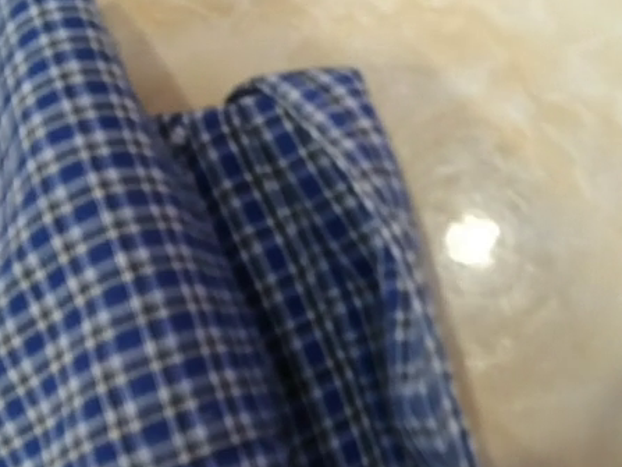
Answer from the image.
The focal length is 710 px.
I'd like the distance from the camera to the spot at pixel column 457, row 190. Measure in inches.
About 5.9 inches from the camera.
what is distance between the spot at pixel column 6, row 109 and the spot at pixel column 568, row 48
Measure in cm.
Close to 11.6 centimeters.
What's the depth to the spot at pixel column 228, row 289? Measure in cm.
Roughly 12.5 centimeters.
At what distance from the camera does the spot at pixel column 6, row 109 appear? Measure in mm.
Close to 121 millimeters.
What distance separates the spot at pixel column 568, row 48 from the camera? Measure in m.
Estimated at 0.150 meters.
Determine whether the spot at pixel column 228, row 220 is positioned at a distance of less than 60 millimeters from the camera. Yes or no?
No.
